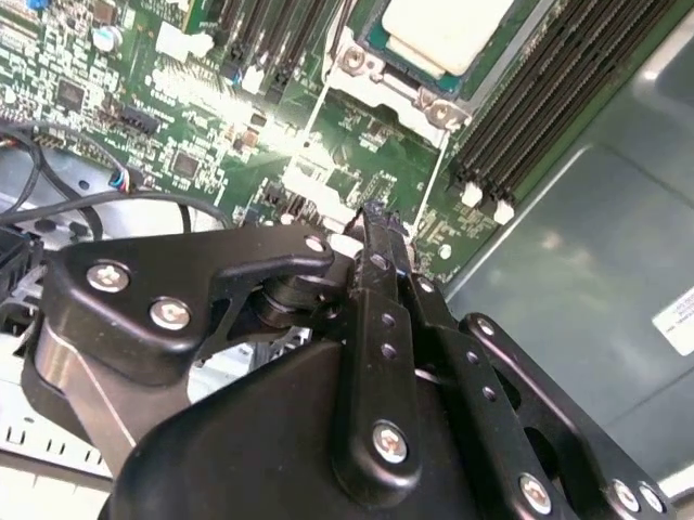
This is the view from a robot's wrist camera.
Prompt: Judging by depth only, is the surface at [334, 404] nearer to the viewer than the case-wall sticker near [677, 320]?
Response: yep

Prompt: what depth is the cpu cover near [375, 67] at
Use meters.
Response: 0.188 m

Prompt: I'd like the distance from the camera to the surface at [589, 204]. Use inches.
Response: 7.4 in

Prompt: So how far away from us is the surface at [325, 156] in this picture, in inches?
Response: 8.5 in

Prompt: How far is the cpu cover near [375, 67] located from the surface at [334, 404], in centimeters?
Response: 16.0 cm

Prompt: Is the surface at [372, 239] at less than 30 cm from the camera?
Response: yep

